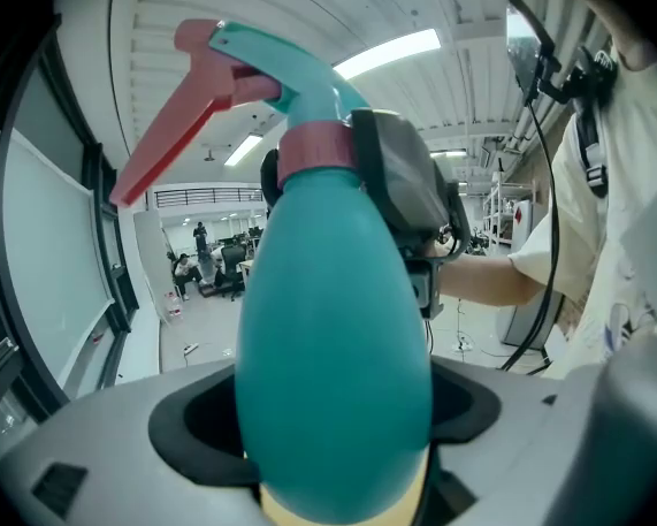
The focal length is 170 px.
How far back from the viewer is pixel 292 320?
60 mm

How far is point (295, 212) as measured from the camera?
0.073 m

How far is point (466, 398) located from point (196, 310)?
3.833m

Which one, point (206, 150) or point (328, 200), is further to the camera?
point (206, 150)

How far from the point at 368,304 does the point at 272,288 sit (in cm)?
3.8

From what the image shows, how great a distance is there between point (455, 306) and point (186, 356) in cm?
383.3

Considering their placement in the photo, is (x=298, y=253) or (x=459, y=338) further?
(x=459, y=338)

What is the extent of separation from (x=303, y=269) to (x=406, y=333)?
1.88 inches

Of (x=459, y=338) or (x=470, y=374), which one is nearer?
(x=470, y=374)

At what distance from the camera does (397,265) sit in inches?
2.86

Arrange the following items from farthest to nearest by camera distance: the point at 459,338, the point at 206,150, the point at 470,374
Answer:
1. the point at 206,150
2. the point at 459,338
3. the point at 470,374

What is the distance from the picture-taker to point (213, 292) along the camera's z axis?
3467 millimetres

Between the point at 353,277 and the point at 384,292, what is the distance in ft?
0.045

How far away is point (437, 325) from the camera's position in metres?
1.997

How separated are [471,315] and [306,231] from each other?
2956 millimetres

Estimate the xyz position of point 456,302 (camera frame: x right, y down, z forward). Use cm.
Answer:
(214.3, 63.8, 246.9)

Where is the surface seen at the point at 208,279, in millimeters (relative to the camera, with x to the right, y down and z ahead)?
(-3012, 379, 3860)

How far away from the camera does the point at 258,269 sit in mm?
73

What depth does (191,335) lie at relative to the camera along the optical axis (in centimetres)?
199.6

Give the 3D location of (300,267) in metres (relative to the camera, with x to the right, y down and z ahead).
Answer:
(-0.011, 0.002, 0.065)

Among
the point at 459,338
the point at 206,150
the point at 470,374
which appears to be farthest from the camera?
the point at 206,150

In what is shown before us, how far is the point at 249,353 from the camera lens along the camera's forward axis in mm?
64

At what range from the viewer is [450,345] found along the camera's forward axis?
5.171ft
